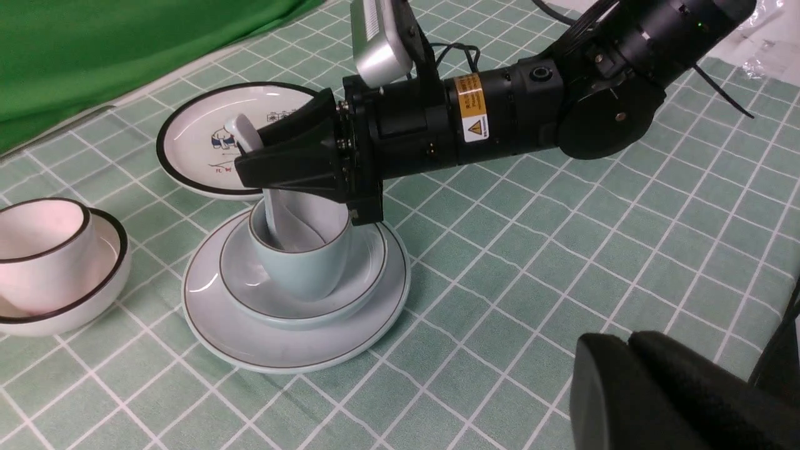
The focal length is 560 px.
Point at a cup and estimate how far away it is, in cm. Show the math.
Position in the image: (48, 239)
Edge pixels: (49, 198), (49, 311)
Size in pixels = 311 - 198 = 113 px
Actual size ≈ 8.6 cm
Distance from the camera = focal length × actual size / size in pixels = 560 × 8.6 / 113 = 42.6 cm
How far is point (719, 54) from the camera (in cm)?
74.5
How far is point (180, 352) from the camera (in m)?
0.43
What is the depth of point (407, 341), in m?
0.44
